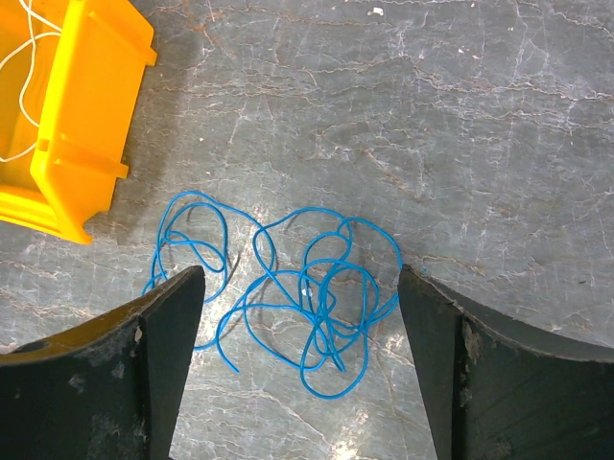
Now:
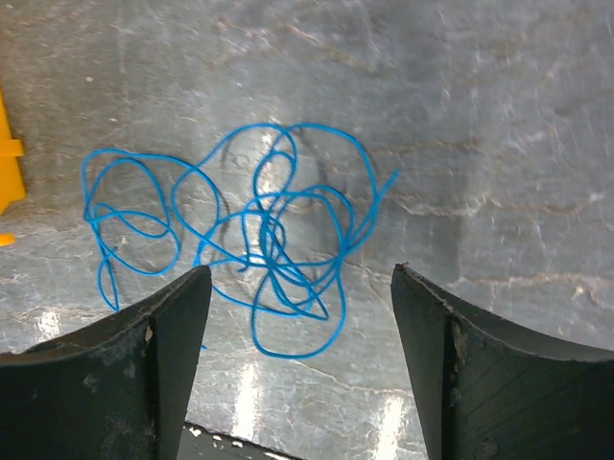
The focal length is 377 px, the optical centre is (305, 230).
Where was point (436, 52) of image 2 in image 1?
[463, 198]
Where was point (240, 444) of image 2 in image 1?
out of view
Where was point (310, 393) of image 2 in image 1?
[296, 447]
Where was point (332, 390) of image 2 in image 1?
[318, 448]
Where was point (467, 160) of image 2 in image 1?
[471, 277]
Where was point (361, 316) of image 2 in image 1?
[362, 383]
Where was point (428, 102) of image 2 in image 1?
[451, 229]
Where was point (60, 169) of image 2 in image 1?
[145, 195]
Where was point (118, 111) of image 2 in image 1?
[214, 168]
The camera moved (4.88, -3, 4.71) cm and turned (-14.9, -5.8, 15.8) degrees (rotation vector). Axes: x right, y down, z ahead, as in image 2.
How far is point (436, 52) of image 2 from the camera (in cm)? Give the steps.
In image 1: (463, 198)
Lens distortion: small
Corrected for the turn = (463, 198) rotated by (14.9, 5.8, -15.8) degrees = (493, 37)
Parallax in x = 493 − 436 = 57 px
Pixels from centre = 493 − 305 = 188 px
Depth = (focal length × move right − pixels from centre × move ahead) ÷ parallax = (377 × 4.88 − 188 × 4.71) ÷ 57 = (1839.76 − 885.48) ÷ 57 = 954.28 ÷ 57 = 16.7 cm
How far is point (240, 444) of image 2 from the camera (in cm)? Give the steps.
In image 1: out of view, so can't triangulate
Depth ≈ 25.2 cm
